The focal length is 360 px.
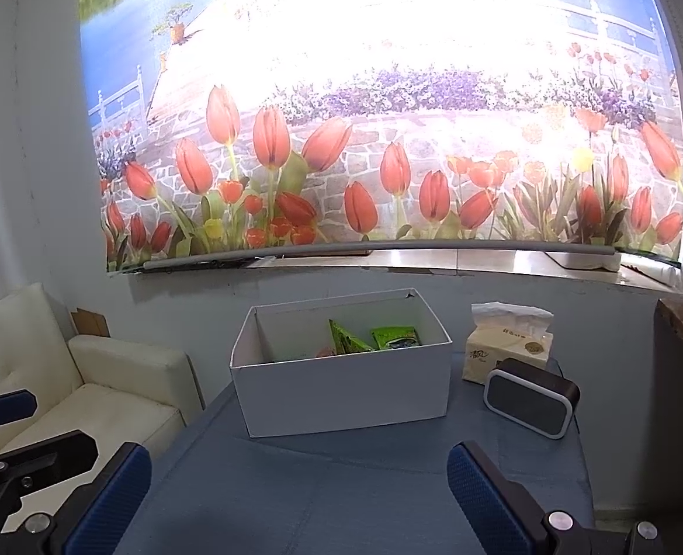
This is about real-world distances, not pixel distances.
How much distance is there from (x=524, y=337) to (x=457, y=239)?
243mm

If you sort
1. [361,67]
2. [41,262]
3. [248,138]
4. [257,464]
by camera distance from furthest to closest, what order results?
[41,262]
[248,138]
[361,67]
[257,464]

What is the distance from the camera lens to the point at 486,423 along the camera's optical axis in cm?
44.7

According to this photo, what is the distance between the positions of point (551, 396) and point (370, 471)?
0.254 meters

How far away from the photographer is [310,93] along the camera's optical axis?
24.83 inches

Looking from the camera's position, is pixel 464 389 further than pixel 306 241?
No

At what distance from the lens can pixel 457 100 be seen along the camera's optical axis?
1.889 feet

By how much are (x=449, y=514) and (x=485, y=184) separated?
546mm

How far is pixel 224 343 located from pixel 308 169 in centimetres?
53.4

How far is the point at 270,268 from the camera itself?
0.824 m

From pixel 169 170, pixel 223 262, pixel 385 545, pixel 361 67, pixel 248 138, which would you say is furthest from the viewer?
pixel 223 262

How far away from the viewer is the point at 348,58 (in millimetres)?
589

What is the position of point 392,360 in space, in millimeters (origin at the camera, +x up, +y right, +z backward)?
(-102, 65, -439)

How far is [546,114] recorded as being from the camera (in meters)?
0.539

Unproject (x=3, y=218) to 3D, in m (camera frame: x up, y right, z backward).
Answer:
(0.307, -1.257, -0.908)

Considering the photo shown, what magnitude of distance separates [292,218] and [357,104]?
269 millimetres

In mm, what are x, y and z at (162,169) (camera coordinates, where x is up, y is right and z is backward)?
(272, -410, -752)

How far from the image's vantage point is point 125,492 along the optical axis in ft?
0.239

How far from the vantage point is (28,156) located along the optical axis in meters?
0.954

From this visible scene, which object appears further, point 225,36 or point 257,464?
point 225,36

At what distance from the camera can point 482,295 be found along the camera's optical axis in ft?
2.238

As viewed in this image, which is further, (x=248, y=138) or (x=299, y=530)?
(x=248, y=138)

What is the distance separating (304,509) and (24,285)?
140.2 centimetres
